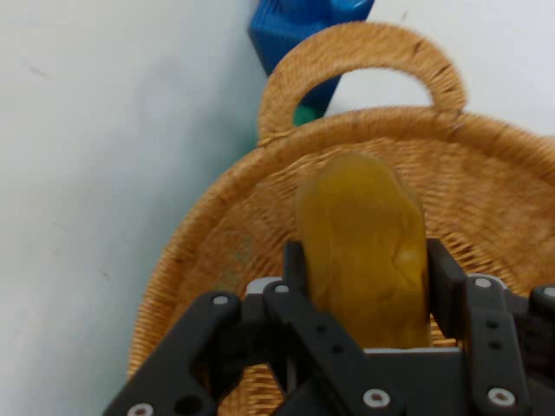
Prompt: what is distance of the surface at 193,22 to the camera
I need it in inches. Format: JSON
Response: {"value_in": 17.5}

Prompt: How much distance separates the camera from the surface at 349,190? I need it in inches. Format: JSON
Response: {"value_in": 6.7}

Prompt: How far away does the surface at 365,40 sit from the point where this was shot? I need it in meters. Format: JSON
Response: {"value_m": 0.238}

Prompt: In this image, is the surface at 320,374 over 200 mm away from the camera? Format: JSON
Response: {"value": false}

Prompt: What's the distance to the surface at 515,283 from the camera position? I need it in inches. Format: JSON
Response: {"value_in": 11.6}

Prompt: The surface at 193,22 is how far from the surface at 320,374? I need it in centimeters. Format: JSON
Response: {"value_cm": 39.9}

